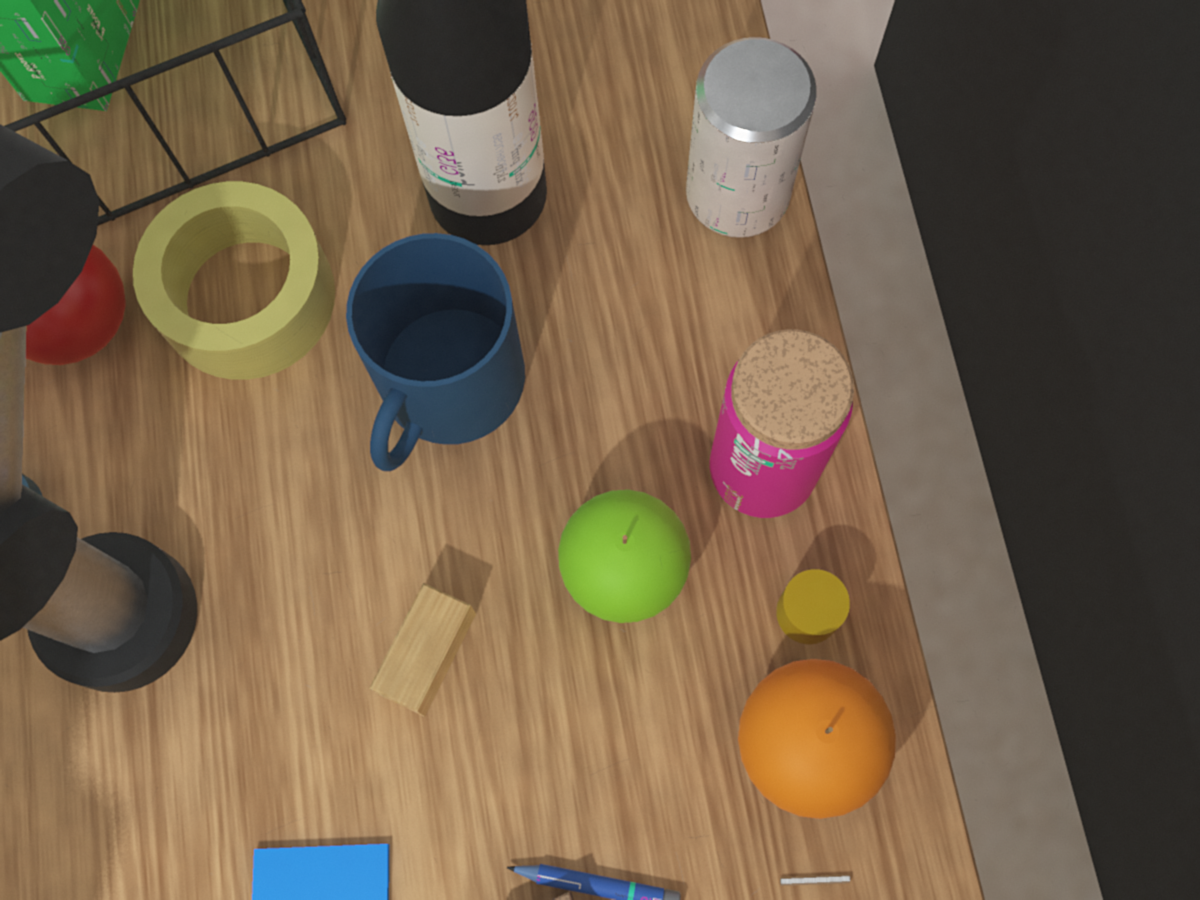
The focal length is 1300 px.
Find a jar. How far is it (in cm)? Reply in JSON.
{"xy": [780, 422], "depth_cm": 62.9}
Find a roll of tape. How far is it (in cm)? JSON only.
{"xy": [211, 233], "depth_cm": 79.9}
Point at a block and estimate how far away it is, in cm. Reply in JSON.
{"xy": [423, 649], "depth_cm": 71.3}
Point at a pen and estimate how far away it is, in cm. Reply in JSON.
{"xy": [593, 883], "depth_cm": 69.6}
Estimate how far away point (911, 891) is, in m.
0.702
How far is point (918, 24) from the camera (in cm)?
140.8
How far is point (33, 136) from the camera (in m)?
0.847
